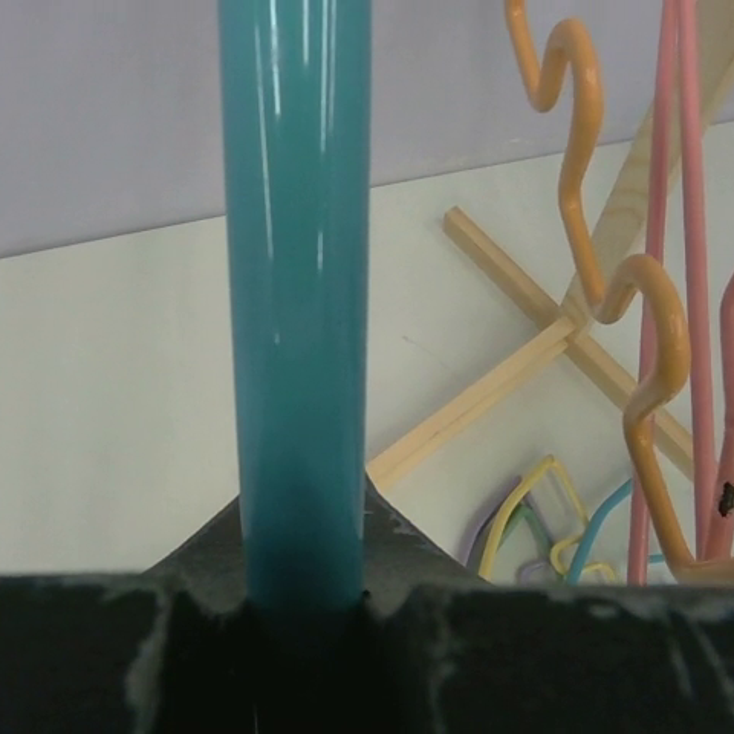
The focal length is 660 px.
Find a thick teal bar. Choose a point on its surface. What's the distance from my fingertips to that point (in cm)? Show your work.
Where the fingertips would meet: pixel (312, 452), depth ≈ 14.9 cm
Thick teal bar: pixel (294, 42), depth ≈ 5.4 cm
Forward = object depth − fingertip depth = 5.4 − 14.9 = -9.5 cm
Right of the fingertips ≈ 0.0 cm
Down from the fingertips ≈ -4.5 cm
Total distance = √(forward² + right² + down²) = √((-9.5)² + 0.0² + (-4.5)²) = 10.5 cm
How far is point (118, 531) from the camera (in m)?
0.488
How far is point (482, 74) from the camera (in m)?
0.476
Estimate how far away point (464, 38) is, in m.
0.447
